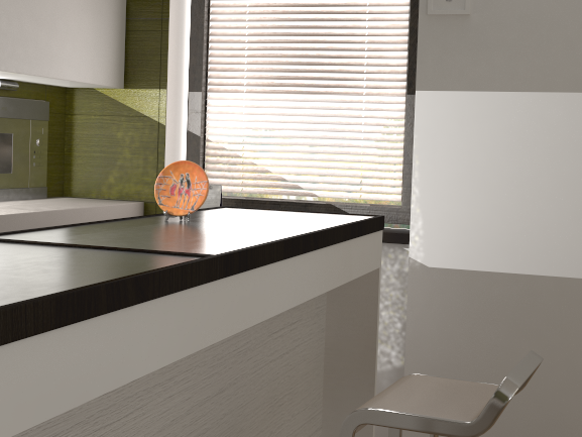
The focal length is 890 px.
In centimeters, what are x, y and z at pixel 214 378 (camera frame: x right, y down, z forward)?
(-21, 44, 252)

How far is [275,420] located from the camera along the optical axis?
3.00 m

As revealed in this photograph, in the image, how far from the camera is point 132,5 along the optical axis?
4380mm

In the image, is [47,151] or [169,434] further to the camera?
[47,151]

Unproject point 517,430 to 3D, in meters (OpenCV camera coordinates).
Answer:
(0.96, 0.89, 3.75)

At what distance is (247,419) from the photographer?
277 cm

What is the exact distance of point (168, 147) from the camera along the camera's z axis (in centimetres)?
440

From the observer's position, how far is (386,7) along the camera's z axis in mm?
14939

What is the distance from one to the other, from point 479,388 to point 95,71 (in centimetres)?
251

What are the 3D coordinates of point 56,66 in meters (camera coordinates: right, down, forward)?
(-1.00, -0.65, 3.89)

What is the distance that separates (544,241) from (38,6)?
2307mm

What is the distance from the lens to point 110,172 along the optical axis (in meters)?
4.48

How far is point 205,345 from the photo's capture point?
6.46 feet

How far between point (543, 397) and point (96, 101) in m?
2.53

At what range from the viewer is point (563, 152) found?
11.9 feet

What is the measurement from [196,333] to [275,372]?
1.09 metres

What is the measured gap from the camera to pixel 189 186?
9.51ft

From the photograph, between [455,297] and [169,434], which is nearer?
[169,434]

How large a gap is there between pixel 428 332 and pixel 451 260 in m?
0.33

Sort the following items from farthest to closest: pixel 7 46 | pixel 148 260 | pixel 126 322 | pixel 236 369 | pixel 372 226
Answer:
pixel 7 46, pixel 372 226, pixel 236 369, pixel 148 260, pixel 126 322

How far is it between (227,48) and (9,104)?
1.05m

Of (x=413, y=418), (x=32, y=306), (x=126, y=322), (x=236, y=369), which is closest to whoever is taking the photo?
(x=32, y=306)

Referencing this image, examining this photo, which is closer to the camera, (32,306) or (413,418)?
(32,306)
